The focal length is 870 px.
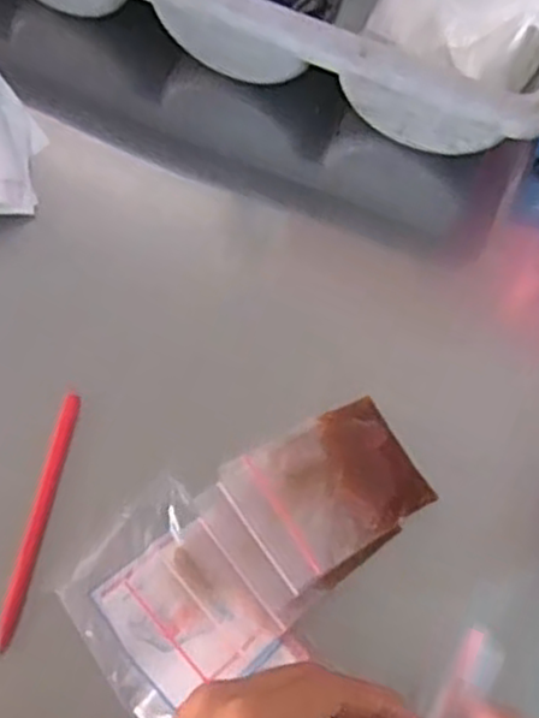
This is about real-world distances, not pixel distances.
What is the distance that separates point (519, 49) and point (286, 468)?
25.7 cm

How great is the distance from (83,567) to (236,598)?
79mm

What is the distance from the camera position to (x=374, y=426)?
0.475 meters

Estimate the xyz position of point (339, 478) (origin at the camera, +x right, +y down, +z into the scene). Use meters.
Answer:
(0.036, 0.062, 0.452)

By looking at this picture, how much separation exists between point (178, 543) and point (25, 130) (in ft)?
0.883

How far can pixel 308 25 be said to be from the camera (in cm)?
45.7

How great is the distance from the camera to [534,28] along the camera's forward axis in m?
0.466

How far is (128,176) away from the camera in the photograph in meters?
0.528

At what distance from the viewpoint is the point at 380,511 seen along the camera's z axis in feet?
1.478

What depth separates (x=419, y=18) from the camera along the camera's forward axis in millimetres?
495

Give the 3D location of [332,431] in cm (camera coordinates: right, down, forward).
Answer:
(3.3, 3.8, 46.1)

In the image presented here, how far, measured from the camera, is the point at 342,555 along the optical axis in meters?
0.437

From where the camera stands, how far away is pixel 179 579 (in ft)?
1.450

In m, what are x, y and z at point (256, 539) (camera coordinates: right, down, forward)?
(-0.007, 0.091, 0.442)

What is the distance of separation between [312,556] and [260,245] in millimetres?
195

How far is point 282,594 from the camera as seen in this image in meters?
0.432

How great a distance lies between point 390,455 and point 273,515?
0.073 m
